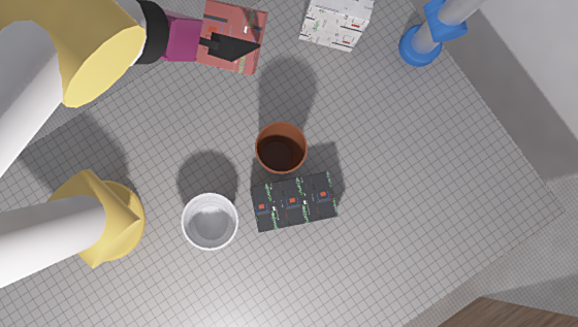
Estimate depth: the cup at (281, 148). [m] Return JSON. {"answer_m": 1.131}
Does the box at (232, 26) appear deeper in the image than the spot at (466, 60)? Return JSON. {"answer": false}
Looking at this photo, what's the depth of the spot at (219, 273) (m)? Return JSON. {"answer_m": 1.097}
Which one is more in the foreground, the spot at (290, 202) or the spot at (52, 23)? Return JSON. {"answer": "spot at (52, 23)"}
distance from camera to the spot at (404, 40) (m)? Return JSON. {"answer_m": 1.145}
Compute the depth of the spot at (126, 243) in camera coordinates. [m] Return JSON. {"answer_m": 1.055}
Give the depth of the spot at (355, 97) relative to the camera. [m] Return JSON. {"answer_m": 1.159}
